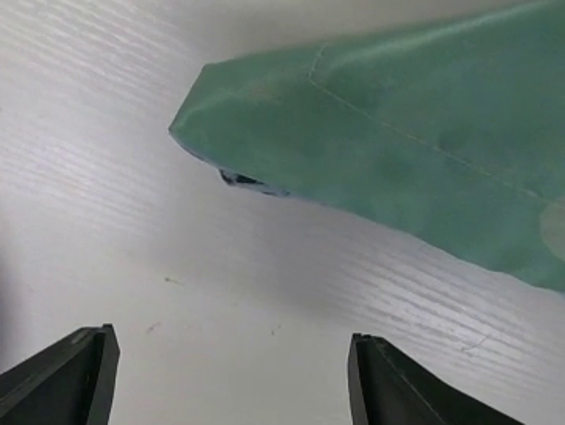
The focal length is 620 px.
The camera depth at the point at (498, 88) is 198 millimetres.
A string stretched from the point at (498, 88) to the point at (214, 416) would measure 178 millimetres.
In this photo, of the point at (554, 83) and the point at (214, 416), the one closer to the camera is the point at (554, 83).
The z-distance from the camera to the point at (231, 58) is 202 millimetres.
Out of the point at (256, 53) and the point at (238, 363), closest to the camera is the point at (256, 53).
Judging by eye, the point at (359, 89) is 199 millimetres from the camera.
